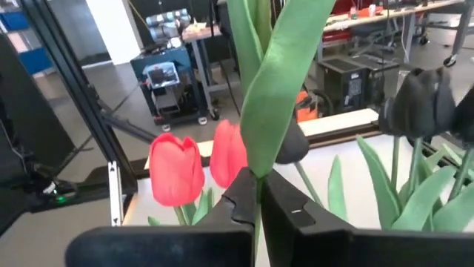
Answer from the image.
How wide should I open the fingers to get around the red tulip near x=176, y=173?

0.032 m

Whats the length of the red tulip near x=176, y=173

0.046 m

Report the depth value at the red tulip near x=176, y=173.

0.148 m

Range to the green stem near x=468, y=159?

0.157 m

